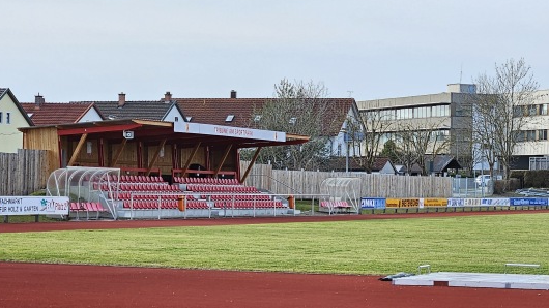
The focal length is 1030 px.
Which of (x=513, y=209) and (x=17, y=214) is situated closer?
(x=17, y=214)

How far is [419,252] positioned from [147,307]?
510 inches

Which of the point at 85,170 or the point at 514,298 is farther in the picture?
the point at 85,170

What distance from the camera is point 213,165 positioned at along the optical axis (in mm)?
63909

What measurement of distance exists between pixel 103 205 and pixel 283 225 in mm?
9165

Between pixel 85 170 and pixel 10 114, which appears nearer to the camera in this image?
pixel 85 170

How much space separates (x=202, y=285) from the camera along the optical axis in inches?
664

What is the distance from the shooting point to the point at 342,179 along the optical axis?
61.4 meters

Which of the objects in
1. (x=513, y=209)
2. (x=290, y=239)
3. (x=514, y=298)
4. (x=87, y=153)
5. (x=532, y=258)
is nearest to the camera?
(x=514, y=298)

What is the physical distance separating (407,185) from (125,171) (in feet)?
85.1

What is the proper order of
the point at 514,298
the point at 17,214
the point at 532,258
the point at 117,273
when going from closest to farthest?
the point at 514,298 < the point at 117,273 < the point at 532,258 < the point at 17,214

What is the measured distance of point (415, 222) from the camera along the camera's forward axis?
151 feet

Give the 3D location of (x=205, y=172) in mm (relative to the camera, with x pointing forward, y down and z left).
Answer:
(61442, 1079, 4097)

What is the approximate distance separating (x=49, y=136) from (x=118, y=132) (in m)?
3.50

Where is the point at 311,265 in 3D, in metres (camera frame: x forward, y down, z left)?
(21.55, 2.33, -0.77)

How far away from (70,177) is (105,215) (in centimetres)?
235

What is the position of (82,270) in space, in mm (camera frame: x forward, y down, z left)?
(19727, 2224, 3667)

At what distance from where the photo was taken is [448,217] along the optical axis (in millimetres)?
54998

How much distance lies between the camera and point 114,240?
96.8ft

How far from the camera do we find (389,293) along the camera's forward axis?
15.7 meters

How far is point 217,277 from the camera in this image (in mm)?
18531

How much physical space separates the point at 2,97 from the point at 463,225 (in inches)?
1754

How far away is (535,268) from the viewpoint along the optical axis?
20.5 metres
